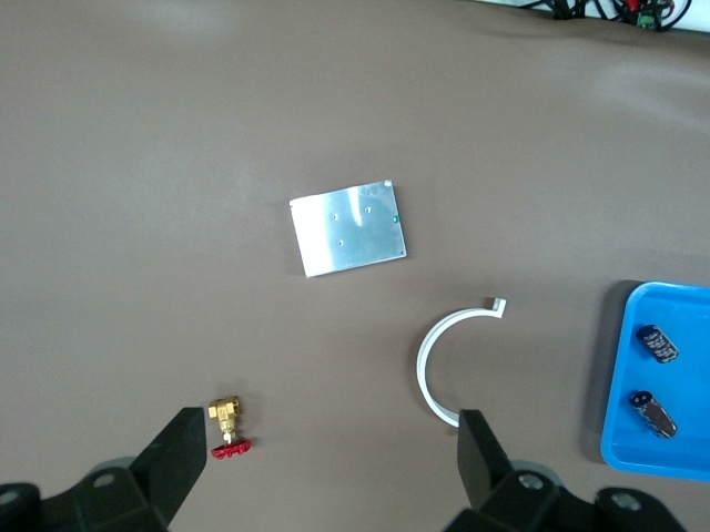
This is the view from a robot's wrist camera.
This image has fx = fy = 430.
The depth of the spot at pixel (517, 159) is 57.7 centimetres.
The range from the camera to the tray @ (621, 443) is 60.3 centimetres.
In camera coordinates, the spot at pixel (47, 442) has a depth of 59.1 centimetres.
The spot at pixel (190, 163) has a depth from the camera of 56.8 centimetres.
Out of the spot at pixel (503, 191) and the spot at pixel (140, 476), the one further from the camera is the spot at pixel (503, 191).
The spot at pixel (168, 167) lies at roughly 56.8 centimetres from the camera.
